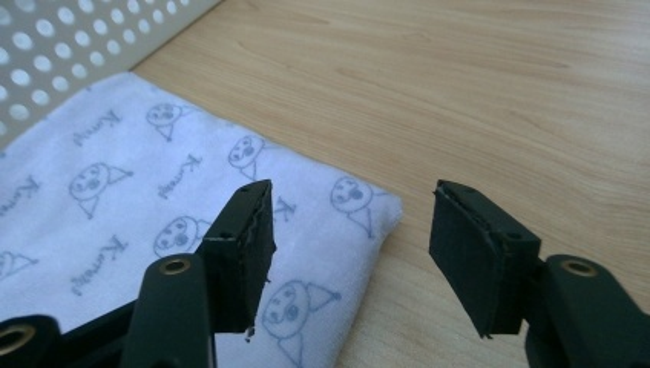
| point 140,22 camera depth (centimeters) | 24.8 |
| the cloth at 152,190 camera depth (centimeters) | 15.5 |
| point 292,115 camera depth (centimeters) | 21.1 |
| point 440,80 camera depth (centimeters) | 21.7 |
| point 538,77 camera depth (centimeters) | 21.1 |
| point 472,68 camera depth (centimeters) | 22.2 |
